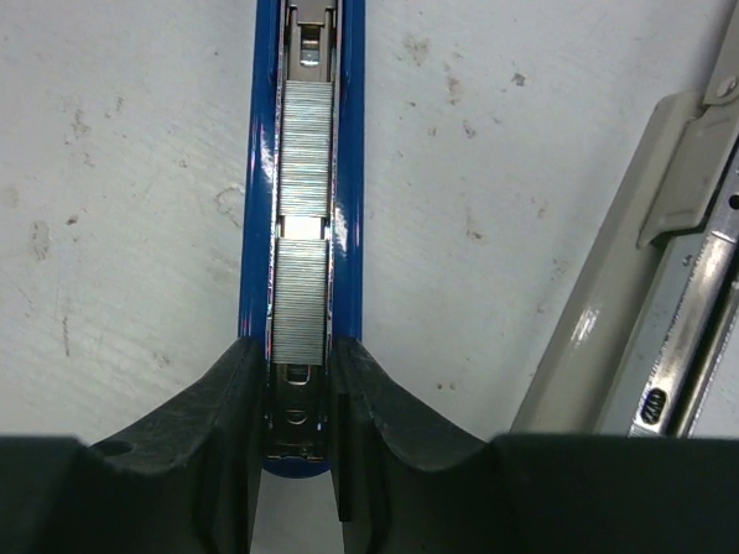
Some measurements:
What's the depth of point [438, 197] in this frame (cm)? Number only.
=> 16.7
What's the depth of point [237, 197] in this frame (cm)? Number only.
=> 15.8
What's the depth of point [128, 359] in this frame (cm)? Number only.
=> 15.2
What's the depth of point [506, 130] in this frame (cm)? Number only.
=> 17.0
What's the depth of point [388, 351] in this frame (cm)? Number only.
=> 16.3
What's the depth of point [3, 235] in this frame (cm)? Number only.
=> 14.8
